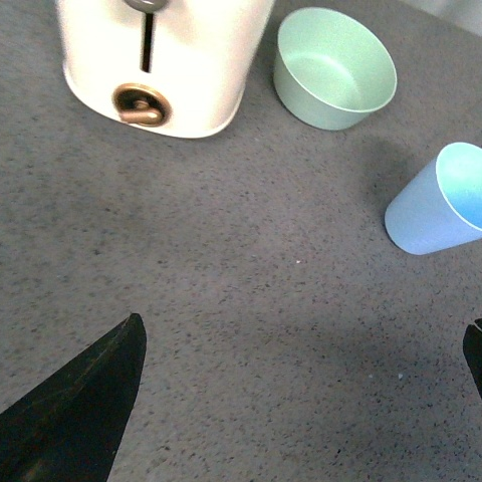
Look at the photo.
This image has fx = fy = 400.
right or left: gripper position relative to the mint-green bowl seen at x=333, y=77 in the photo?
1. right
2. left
2

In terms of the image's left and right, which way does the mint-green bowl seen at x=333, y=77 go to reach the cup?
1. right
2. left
1

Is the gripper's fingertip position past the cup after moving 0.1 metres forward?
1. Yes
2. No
2

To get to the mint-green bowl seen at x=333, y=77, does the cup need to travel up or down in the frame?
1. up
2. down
1

